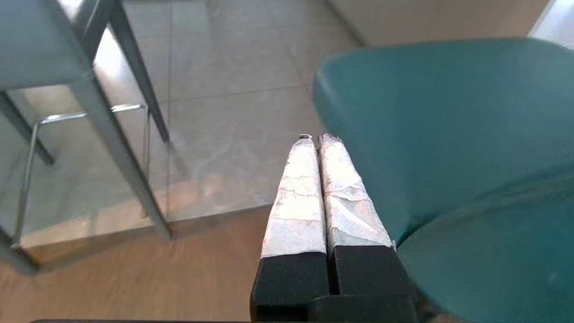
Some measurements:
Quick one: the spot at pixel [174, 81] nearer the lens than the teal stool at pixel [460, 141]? No
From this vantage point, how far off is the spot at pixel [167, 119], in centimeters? Somewhere near 128.2 cm.
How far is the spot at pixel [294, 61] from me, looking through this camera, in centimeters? The spot at pixel [294, 61] sits about 161.8 cm away.
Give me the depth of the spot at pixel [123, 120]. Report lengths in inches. Maybe 49.7 in.
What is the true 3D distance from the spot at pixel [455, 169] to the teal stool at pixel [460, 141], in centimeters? Just about 4.4 cm.
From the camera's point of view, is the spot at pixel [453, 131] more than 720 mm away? No
